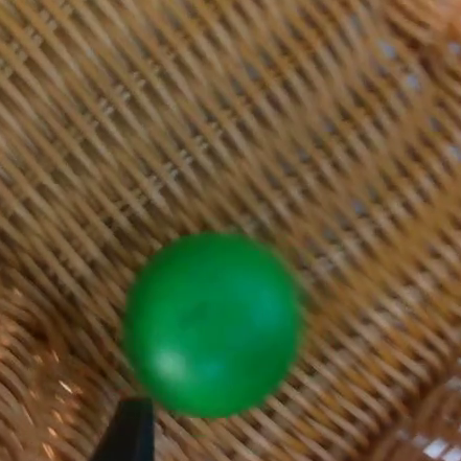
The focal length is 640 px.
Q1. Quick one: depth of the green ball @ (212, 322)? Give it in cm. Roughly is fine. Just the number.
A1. 15

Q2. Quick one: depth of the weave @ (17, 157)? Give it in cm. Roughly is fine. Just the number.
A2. 17

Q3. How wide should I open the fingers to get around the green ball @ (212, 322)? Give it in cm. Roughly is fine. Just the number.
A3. 4

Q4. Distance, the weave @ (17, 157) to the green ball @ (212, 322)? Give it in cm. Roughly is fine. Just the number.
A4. 7

